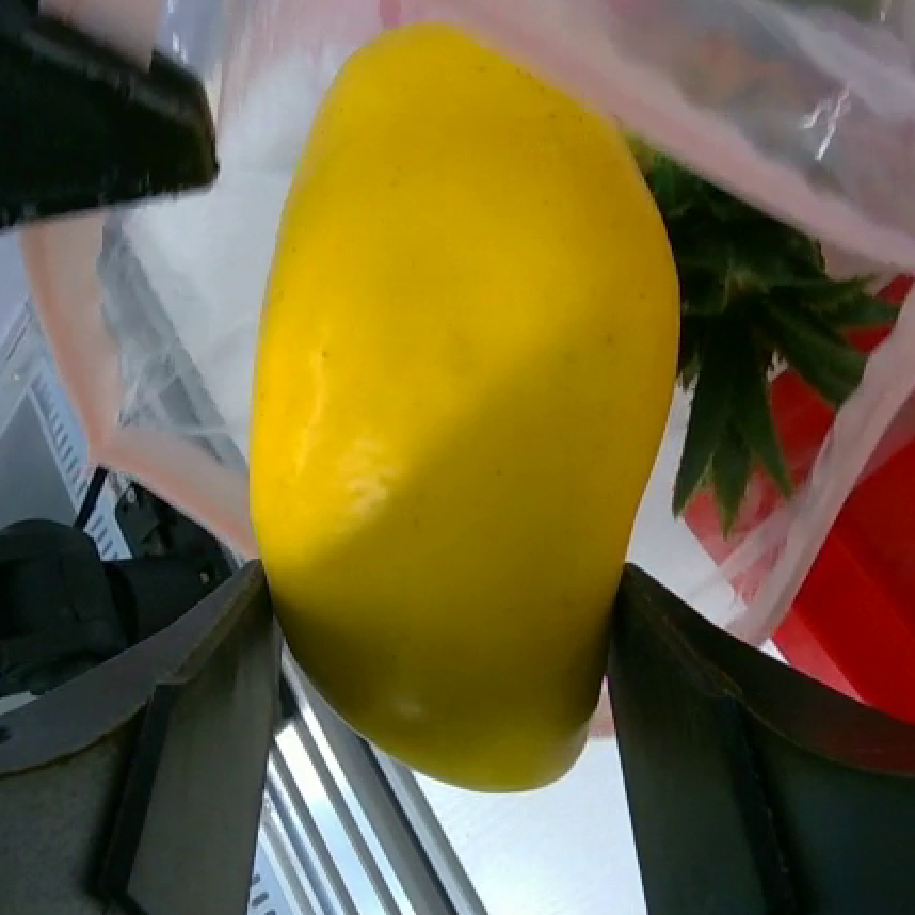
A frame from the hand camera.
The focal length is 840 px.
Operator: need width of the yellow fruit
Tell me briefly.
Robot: The yellow fruit measures 5.8 cm across.
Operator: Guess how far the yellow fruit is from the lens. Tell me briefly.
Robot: In camera coordinates, the yellow fruit has a depth of 10.7 cm.
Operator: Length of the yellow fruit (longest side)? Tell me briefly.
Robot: The estimated length of the yellow fruit is 9.9 cm.
